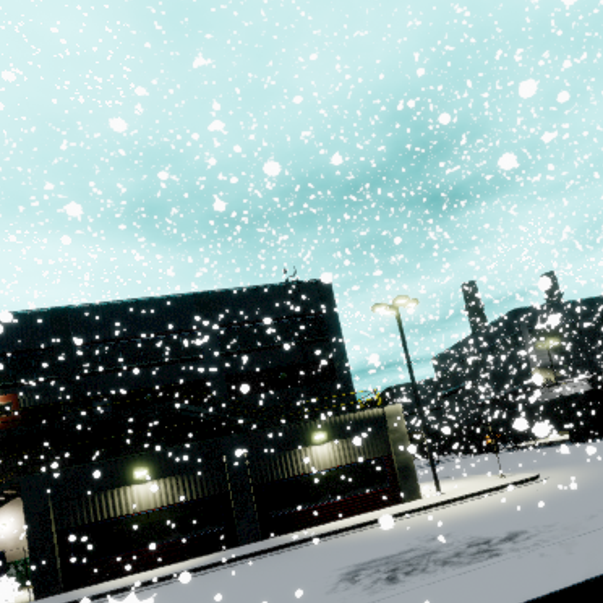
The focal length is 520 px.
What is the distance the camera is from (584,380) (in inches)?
2130

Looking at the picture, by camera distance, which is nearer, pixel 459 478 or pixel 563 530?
pixel 563 530

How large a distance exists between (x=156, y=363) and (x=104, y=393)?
328 centimetres

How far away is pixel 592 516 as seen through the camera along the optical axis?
496 inches

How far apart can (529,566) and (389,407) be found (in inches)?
662

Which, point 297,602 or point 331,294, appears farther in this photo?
point 331,294

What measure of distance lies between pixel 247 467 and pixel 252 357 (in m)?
10.9

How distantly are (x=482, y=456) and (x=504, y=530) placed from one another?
4118cm

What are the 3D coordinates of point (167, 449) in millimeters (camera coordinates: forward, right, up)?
(23776, -5860, -6862)

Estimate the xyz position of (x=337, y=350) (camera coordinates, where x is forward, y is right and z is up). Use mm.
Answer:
(34595, 2600, -3542)

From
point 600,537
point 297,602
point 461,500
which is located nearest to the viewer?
point 600,537

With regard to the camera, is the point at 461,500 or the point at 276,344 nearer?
the point at 461,500

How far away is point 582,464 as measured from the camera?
79.9ft

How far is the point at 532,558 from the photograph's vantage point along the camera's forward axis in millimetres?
9256

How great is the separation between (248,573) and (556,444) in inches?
1409

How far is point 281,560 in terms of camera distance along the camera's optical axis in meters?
17.8

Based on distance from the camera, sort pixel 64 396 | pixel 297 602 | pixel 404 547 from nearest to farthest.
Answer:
pixel 297 602 → pixel 404 547 → pixel 64 396

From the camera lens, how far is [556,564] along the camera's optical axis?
27.7ft

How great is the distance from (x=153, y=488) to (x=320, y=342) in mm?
23483

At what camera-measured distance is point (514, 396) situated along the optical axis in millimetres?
56294

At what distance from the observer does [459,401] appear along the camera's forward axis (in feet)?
235

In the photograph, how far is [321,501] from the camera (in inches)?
941

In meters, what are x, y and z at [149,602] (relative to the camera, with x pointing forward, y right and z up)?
(1.06, -0.31, -0.63)
